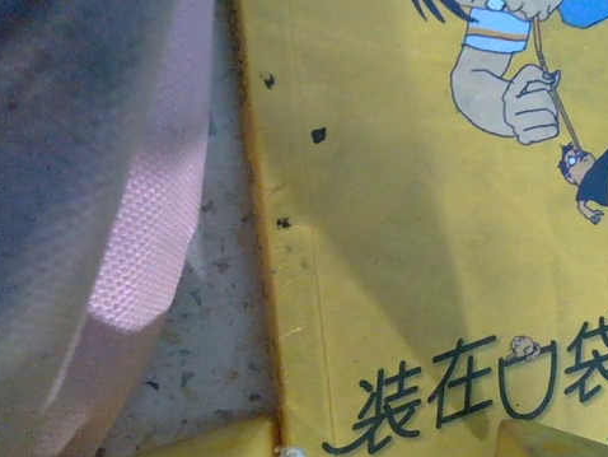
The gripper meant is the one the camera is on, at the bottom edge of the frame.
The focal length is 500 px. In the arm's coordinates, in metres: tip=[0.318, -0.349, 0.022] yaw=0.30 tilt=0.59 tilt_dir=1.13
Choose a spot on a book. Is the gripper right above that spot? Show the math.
Book: pixel (520, 168)
Going straight down, the gripper lands at: (386, 446)
Offset right in the picture ≈ 0.025 m
Offset up in the picture ≈ 0.053 m
Picture right, in the arm's axes = (cos(yaw), sin(yaw)) = (cos(0.30), sin(0.30)) = (0.955, 0.296)
Picture up, in the arm's axes = (-sin(yaw), cos(yaw)) = (-0.296, 0.955)
Move = offset right * picture right + offset up * picture up = 0.025 * (0.955, 0.296) + 0.053 * (-0.296, 0.955) = (0.008, 0.058) m
New position = tip + move = (0.318, -0.349) + (0.008, 0.058) = (0.326, -0.291) m
Length of the move = sqrt(0.008^2 + 0.058^2) = 0.059 m
Lined up (within 0.02 m)? 0.059 >= 0.02, so no
